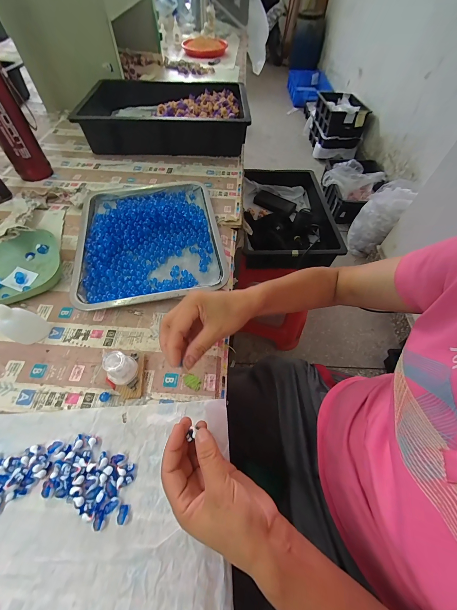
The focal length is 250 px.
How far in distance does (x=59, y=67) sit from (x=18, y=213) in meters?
0.615

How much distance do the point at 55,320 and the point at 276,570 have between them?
42.1cm

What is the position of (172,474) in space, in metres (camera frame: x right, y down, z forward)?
(-0.054, 0.165, 0.242)

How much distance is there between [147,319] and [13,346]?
0.647 ft

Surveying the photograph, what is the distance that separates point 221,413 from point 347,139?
219.8 centimetres

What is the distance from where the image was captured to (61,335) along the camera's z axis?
15.16 inches

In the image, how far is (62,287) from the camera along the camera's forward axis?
429 mm

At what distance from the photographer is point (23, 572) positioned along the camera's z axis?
249 millimetres

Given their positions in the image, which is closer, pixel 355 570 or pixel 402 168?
pixel 355 570

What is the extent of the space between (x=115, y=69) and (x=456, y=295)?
3.470 feet

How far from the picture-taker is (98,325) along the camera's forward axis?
39.6 centimetres

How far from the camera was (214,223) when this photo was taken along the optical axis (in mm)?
497

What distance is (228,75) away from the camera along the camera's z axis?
1121 mm

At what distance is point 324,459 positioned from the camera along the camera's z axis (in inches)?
14.09

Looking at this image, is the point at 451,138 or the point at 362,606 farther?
the point at 451,138

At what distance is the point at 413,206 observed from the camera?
3.619ft

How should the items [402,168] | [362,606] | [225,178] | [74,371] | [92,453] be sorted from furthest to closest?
[402,168], [225,178], [74,371], [92,453], [362,606]

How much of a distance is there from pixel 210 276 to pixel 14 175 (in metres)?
0.579

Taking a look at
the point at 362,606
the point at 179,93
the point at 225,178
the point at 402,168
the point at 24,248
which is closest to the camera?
the point at 362,606

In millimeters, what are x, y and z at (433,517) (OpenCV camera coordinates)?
(168, 173, 203)

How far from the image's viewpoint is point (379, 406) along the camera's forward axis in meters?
0.343

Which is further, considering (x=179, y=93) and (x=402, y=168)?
(x=402, y=168)

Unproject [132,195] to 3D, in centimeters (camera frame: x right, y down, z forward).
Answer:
(-21.2, -24.3, 54.8)
